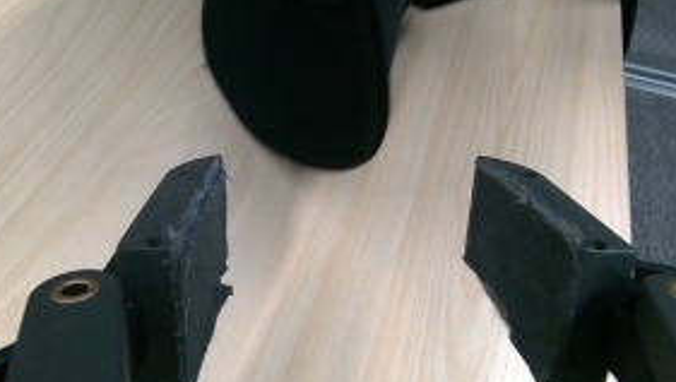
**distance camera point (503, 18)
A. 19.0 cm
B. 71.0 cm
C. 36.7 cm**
C

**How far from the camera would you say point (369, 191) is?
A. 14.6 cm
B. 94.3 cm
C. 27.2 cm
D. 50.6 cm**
C

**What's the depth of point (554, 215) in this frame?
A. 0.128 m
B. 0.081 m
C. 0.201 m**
B

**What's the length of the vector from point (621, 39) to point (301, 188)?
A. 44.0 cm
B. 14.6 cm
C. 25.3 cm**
C

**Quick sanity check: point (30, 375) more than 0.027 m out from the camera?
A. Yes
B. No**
A

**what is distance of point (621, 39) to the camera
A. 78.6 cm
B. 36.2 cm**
B

